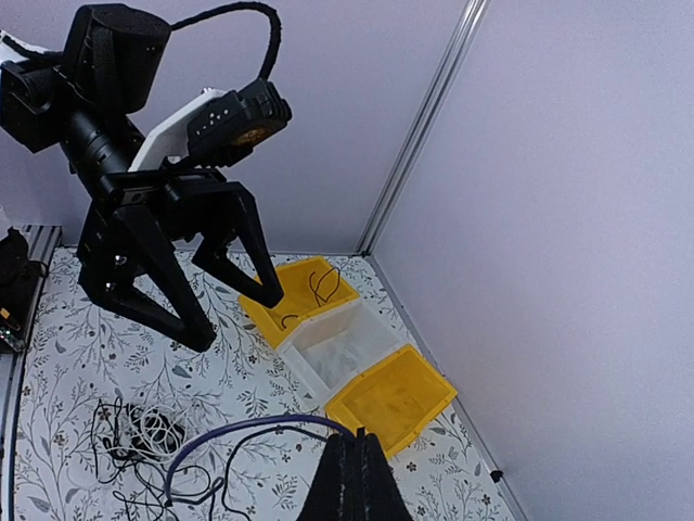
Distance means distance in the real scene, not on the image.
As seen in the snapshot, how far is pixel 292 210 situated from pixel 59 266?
0.509 m

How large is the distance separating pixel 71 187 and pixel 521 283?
2.769ft

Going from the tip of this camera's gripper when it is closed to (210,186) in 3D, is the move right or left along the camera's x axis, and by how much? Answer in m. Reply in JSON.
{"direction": "left", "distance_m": 0.089}

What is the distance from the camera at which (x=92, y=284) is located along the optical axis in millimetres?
168

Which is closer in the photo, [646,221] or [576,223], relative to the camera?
[646,221]

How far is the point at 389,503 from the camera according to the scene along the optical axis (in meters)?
0.060

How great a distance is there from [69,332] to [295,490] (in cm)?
41.6

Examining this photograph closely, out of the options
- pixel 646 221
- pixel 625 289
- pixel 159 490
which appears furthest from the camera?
pixel 625 289

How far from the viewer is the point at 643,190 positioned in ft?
1.231

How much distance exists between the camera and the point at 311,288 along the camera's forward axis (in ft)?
2.378

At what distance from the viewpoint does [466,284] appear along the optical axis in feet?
2.188

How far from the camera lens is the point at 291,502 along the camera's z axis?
0.407 m

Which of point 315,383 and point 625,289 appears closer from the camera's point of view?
point 625,289

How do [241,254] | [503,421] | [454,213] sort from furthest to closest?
[241,254] → [454,213] → [503,421]

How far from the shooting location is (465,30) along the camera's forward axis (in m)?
0.630

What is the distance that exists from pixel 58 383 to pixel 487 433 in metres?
0.711

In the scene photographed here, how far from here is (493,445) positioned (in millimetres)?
574

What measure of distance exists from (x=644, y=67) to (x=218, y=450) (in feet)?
2.586

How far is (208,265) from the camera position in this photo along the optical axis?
0.834ft

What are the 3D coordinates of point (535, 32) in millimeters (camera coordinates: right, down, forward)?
(326, -395, 506)

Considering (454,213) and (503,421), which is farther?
(454,213)

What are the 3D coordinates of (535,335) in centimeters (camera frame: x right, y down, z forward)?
(29.7, 12.4, 52.8)

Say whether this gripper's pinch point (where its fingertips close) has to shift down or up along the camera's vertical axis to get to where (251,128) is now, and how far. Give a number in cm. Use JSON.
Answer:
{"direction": "up", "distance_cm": 11.6}

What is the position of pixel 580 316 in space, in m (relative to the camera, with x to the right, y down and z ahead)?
(0.336, 0.084, 0.459)

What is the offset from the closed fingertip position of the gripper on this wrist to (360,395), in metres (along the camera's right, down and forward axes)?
(0.018, 0.173, 0.486)

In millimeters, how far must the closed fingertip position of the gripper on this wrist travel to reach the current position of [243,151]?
161

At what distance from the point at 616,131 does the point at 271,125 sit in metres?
0.487
